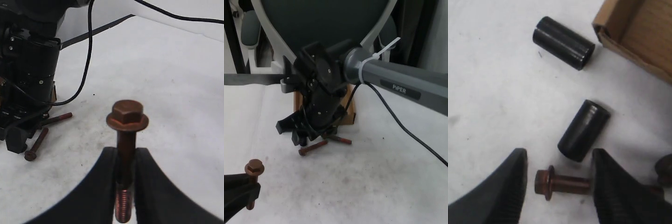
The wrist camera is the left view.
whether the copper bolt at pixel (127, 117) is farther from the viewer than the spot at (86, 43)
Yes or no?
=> no
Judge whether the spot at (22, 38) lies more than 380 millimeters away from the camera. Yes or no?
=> no
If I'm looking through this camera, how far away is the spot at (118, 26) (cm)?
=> From where the picture was taken, the spot at (118, 26) is about 83.0 centimeters away.
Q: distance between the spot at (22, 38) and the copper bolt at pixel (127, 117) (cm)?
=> The real-world distance between the spot at (22, 38) and the copper bolt at pixel (127, 117) is approximately 24.7 centimeters.
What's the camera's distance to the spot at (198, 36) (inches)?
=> From the viewpoint of this photo, the spot at (198, 36) is 30.3 inches away.
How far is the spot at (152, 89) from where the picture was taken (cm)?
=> The camera sees the spot at (152, 89) at a depth of 54.9 centimeters.
